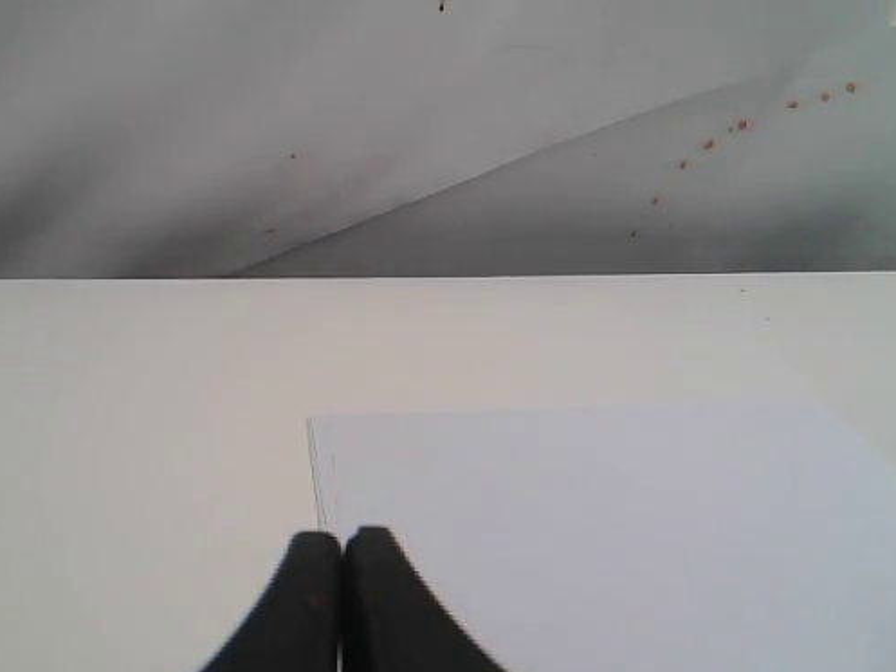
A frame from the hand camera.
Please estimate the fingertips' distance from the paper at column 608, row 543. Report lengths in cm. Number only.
37.1
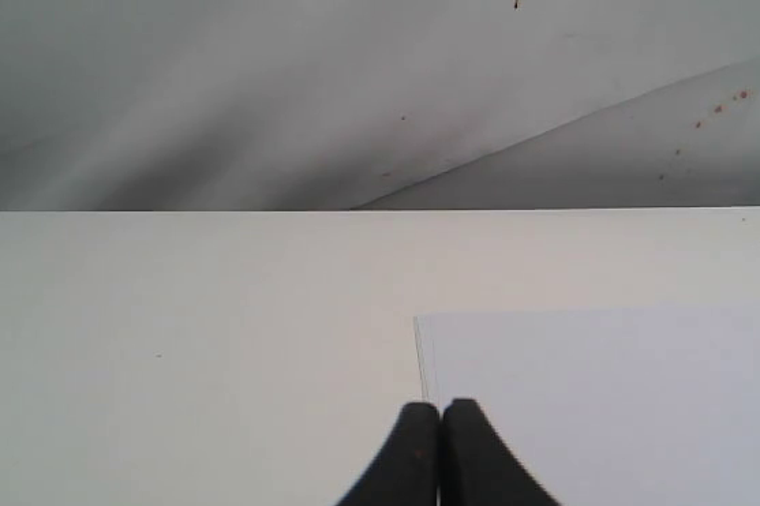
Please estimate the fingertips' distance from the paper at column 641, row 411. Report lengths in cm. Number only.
37.2
